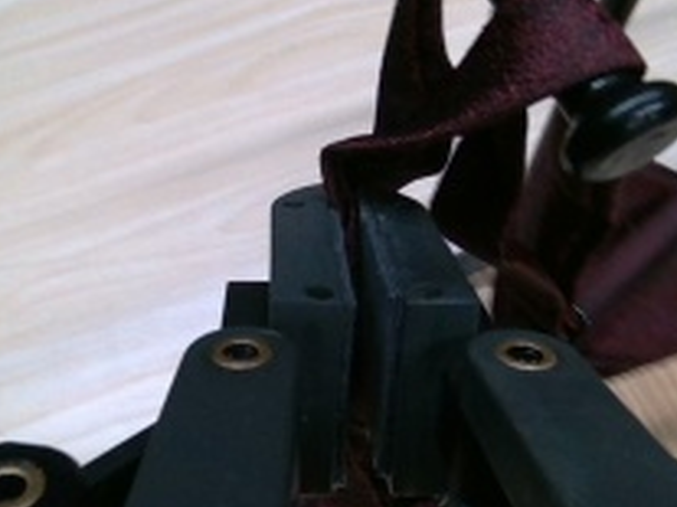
Find a rounded knob. Give the pixel, then the depth in cm.
x=623, y=116, 6.4 centimeters
Where in the image can you see a pale wood table?
x=142, y=86
